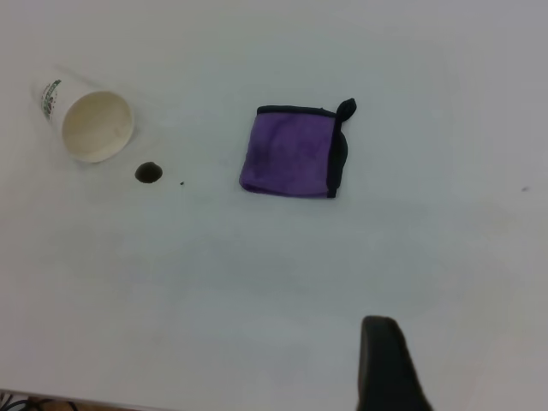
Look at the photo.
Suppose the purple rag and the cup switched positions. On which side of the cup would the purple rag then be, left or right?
left
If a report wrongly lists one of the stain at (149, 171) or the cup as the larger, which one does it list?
the stain
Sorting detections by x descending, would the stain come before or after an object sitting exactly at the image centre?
after
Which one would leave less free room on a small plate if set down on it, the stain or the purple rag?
the purple rag
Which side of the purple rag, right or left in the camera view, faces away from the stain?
right
